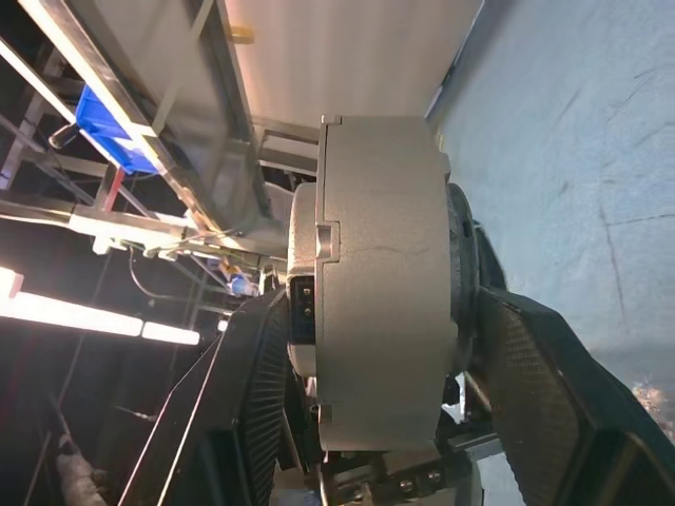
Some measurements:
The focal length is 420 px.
Q1. I need the actual distance from the housing at 379,273 to the spot at 524,389, not the on-screen one. Use cm.
A1. 3.5

Q2. How far into the scene is the housing at 379,273, counting from the camera (cm)?
A2. 8.7

Q3. Along the viewing direction, how far away is the spot at 220,435 (cm)?
A3. 6.1

Q4. How far is the spot at 435,336 located from the spot at 220,435 (cm)?
A4. 4.6

Q5. The spot at 211,171 is how far from the camera (cm)?
A5. 89.0

Q6. I need the actual distance from the spot at 498,19 to the spot at 211,171, not the on-screen one. Use cm.
A6. 60.6

Q7. Compute the norm of the vector from the spot at 327,242 to the spot at 435,242. Use cm.
A7. 2.3

